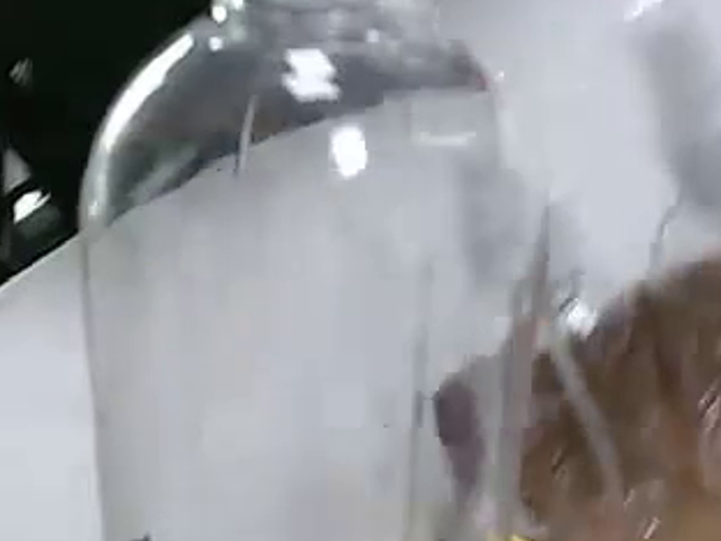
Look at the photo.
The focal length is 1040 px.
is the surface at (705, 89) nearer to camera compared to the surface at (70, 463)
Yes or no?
Yes
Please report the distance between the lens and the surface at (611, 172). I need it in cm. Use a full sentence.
In this image, the depth of the surface at (611, 172) is roughly 40.3 centimeters.
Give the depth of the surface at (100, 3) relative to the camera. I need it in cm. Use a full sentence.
In this image, the depth of the surface at (100, 3) is roughly 61.2 centimeters.
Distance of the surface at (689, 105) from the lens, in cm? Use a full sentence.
The estimated depth of the surface at (689, 105) from the camera is 22.1 centimeters.
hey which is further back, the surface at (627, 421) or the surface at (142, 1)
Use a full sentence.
Depth comparison of the surface at (627, 421) and the surface at (142, 1): the farther is the surface at (142, 1).
